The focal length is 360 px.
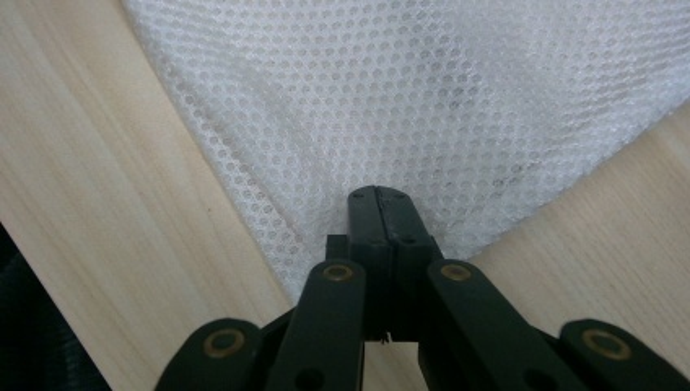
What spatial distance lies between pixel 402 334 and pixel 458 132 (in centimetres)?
6.5

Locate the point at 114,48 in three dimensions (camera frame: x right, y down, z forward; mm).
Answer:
(-77, -49, 117)

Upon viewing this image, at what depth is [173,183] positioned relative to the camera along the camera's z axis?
0.114 metres

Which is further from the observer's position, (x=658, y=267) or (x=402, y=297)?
(x=658, y=267)

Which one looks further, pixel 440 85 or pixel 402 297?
pixel 440 85

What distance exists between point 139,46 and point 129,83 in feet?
0.042

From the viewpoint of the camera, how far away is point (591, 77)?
0.355 feet

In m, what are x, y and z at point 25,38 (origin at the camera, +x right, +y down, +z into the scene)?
(-0.107, -0.053, 0.118)

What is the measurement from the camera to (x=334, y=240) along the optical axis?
0.280ft

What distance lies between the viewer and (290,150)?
0.108 metres

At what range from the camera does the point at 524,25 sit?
0.110m

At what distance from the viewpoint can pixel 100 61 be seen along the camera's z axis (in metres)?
0.117

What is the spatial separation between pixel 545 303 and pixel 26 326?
0.191 meters

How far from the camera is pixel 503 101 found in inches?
4.32

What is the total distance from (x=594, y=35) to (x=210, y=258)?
0.139 m

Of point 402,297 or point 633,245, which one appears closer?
point 402,297

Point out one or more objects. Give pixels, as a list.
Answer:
- flat mesh (407,105)

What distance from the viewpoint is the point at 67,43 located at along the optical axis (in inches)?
4.63
